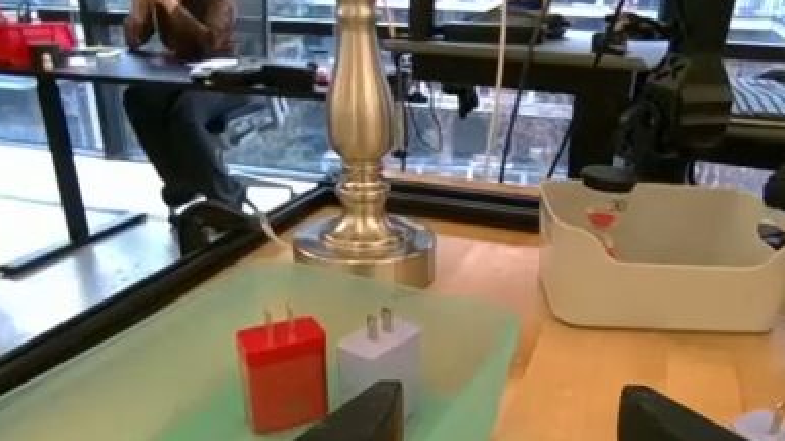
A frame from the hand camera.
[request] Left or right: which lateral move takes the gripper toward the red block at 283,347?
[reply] left
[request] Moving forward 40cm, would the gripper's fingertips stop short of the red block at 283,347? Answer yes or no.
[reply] No.
